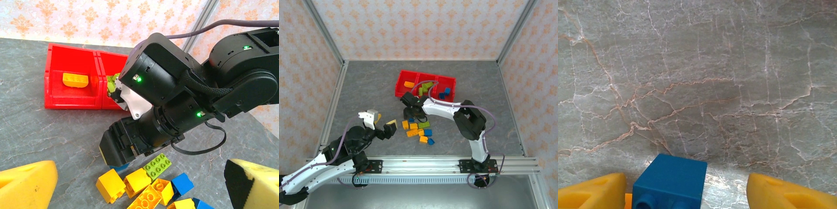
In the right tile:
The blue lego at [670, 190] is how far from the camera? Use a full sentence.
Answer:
The depth of the blue lego at [670, 190] is 3.2 inches.
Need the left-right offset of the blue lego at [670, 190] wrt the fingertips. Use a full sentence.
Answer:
The arm's lateral step to align the jaws with the blue lego at [670, 190] is 0.3 inches to the left.
